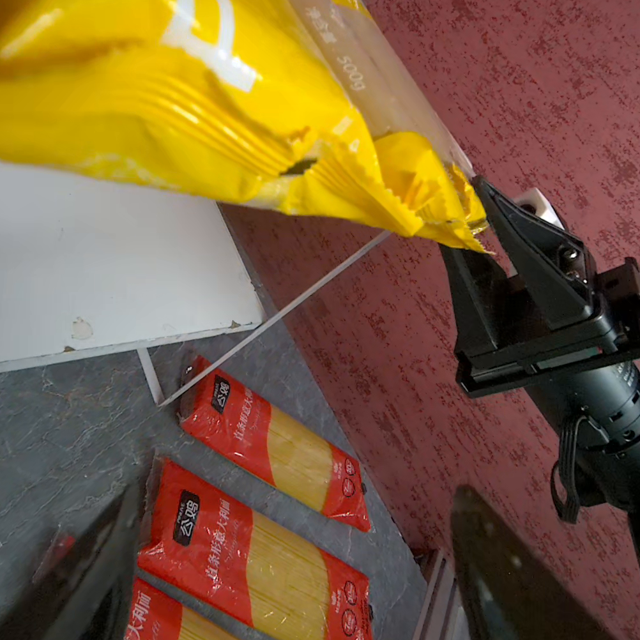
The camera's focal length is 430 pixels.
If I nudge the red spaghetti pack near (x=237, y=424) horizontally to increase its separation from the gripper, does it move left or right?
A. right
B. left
B.
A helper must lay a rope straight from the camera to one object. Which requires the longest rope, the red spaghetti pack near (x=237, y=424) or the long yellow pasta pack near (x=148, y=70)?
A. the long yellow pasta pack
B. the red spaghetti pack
B.
